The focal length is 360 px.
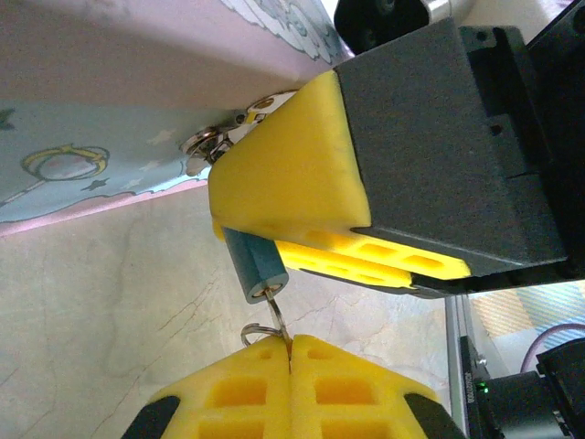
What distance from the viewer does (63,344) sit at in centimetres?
8.7

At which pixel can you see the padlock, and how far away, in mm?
(255, 265), 86 mm

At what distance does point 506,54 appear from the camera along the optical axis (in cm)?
9.1

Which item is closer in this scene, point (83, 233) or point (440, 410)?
point (440, 410)

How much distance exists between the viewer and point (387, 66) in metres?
0.077

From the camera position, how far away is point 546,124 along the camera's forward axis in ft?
0.279

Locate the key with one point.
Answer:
[278, 316]

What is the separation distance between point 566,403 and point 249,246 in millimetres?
380

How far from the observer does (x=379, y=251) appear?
7.9 cm

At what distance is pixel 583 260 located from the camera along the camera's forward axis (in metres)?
0.079

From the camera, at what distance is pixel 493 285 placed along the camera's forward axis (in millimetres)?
101

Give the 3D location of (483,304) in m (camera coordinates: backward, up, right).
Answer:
(-0.663, -0.155, 0.366)

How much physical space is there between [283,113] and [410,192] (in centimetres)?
3.4

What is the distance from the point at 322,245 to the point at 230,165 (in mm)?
31

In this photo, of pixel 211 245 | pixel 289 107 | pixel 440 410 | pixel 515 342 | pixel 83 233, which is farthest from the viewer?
pixel 515 342

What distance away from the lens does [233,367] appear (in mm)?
74

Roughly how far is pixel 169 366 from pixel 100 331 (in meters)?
0.024

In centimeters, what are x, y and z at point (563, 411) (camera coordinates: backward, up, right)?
(-31.9, -17.1, 24.8)

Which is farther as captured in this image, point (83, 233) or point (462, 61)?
point (83, 233)
